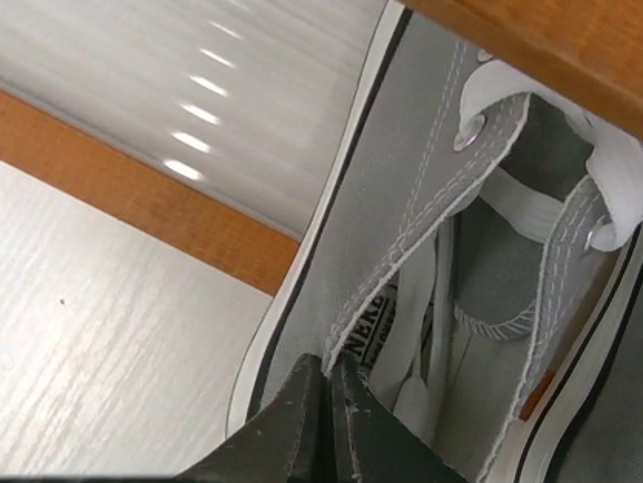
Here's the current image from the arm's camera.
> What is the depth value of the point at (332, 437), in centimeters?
9.6 cm
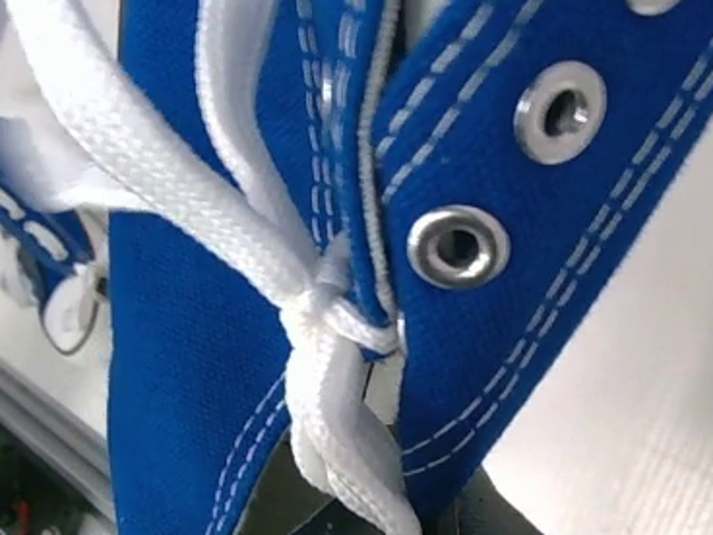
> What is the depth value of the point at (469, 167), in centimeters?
7.5 cm
